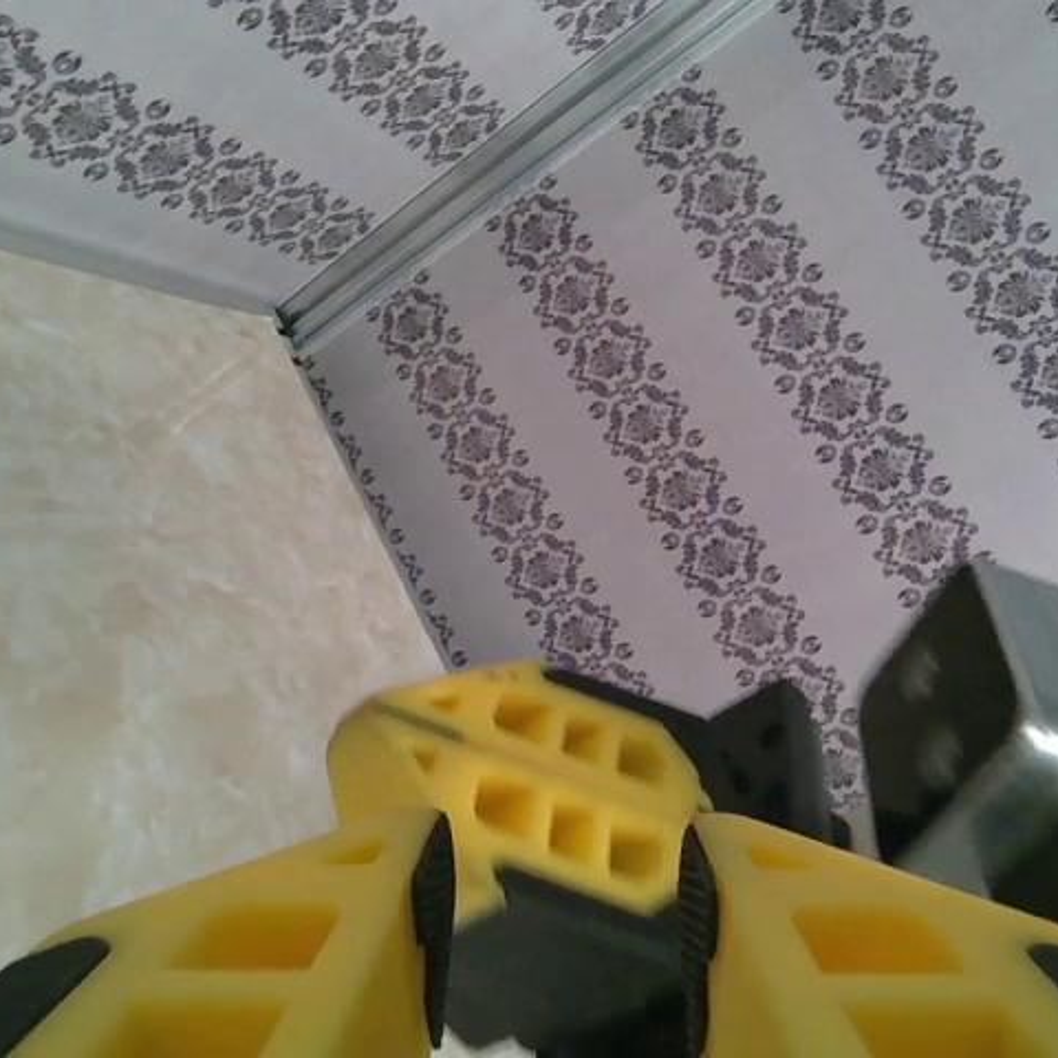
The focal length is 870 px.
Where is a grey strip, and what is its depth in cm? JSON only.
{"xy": [543, 131], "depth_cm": 67.3}
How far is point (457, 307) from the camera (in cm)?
73.0
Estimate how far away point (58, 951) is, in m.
0.063
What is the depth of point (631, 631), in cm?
69.5
